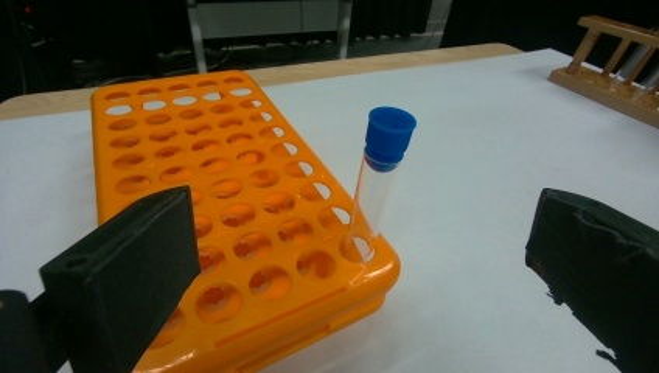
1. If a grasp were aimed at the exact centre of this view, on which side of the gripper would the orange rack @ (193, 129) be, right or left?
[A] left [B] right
[A]
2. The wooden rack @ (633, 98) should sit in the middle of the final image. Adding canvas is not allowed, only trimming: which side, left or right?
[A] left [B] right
[A]
